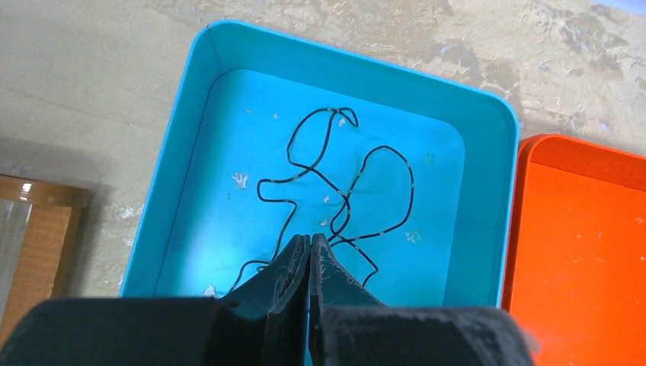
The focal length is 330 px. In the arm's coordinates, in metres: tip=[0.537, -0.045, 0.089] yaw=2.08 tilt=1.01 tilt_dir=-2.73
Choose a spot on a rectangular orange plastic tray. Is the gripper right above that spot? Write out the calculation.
Rectangular orange plastic tray: pixel (575, 276)
Spot straight below the gripper: (299, 241)
Error right in the image ~ 0.206 m
Error up in the image ~ -0.025 m
Image right, in the arm's axes = (cos(yaw), sin(yaw)) = (cos(2.08), sin(2.08)) = (-0.487, 0.873)
Image up, in the arm's axes = (-sin(yaw), cos(yaw)) = (-0.873, -0.487)
Move = error right * image right + error up * image up = 0.206 * (-0.487, 0.873) + (-0.025) * (-0.873, -0.487) = (-0.078, 0.192) m
Target = tip + move = (0.537, -0.045) + (-0.078, 0.192) = (0.459, 0.147) m
Distance to move = sqrt((-0.078)**2 + 0.192**2) = 0.207 m
Lined up (within 0.02 m)? 0.207 >= 0.02, so no
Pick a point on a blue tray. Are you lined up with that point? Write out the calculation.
Blue tray: pixel (263, 75)
Spot straight below the gripper: (299, 241)
Error right in the image ~ -0.027 m
Error up in the image ~ 0.110 m
Image right, in the arm's axes = (cos(yaw), sin(yaw)) = (cos(2.08), sin(2.08)) = (-0.487, 0.873)
Image up, in the arm's axes = (-sin(yaw), cos(yaw)) = (-0.873, -0.487)
Move = error right * image right + error up * image up = -0.027 * (-0.487, 0.873) + 0.110 * (-0.873, -0.487) = (-0.083, -0.077) m
Target = tip + move = (0.537, -0.045) + (-0.083, -0.077) = (0.454, -0.122) m
Distance to move = sqrt((-0.083)**2 + (-0.077)**2) = 0.113 m
Lined up (within 0.02 m)? 0.113 >= 0.02, so no
